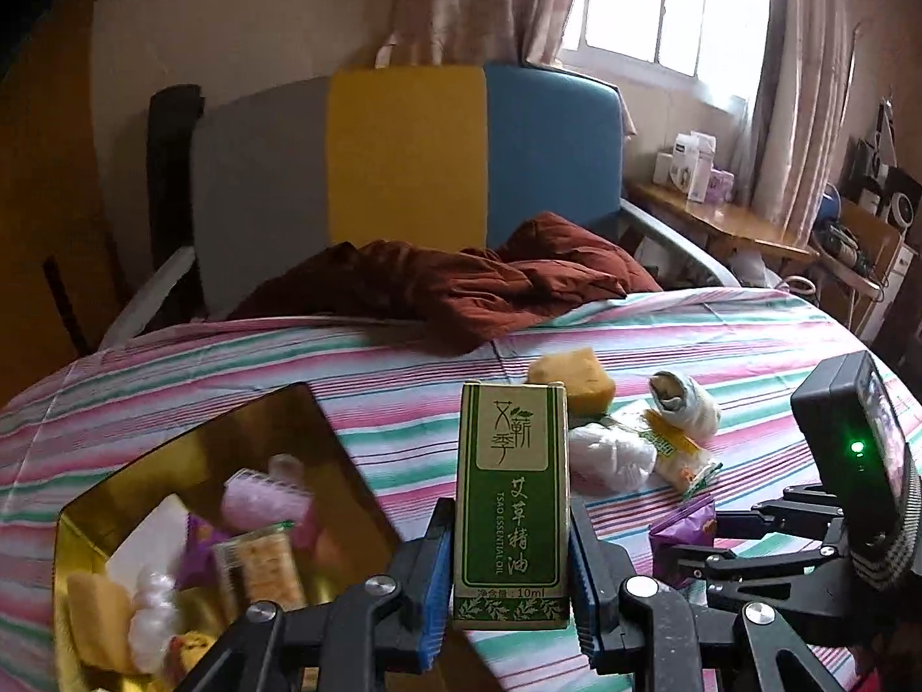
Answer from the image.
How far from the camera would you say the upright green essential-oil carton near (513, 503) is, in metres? 0.102 m.
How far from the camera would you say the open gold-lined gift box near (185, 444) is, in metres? 0.236 m.
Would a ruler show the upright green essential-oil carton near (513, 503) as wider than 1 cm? Yes.
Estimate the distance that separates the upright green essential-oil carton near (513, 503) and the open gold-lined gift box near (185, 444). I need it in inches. 11.2 in.
